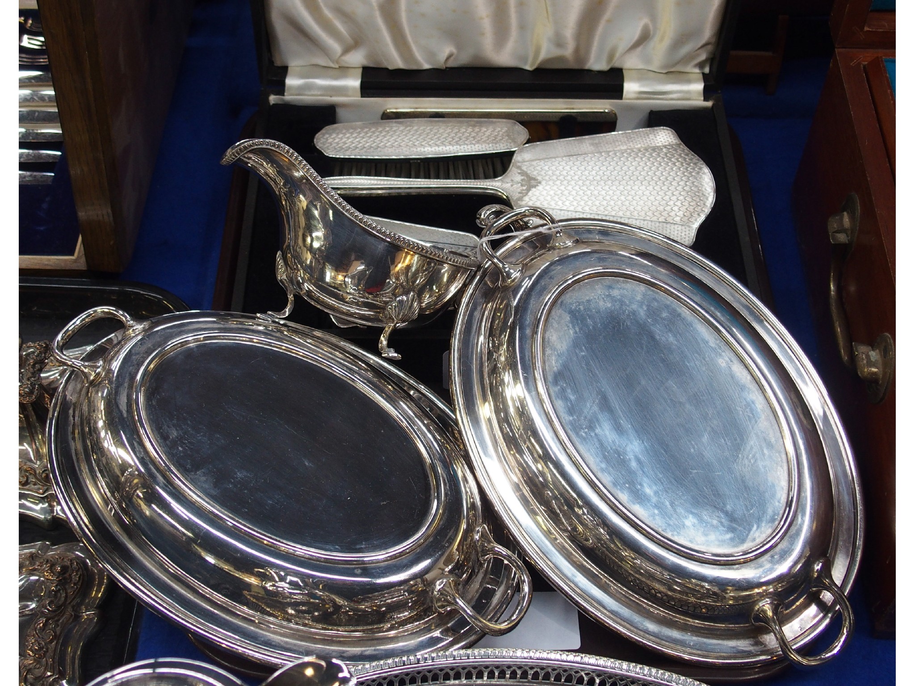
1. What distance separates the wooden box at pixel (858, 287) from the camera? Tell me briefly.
Approximately 26.1 in.
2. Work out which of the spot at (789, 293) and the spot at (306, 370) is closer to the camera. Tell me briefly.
The spot at (306, 370) is nearer the lens.
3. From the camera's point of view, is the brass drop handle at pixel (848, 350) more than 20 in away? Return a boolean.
true
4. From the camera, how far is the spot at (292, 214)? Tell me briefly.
Estimated at 24.8 in.
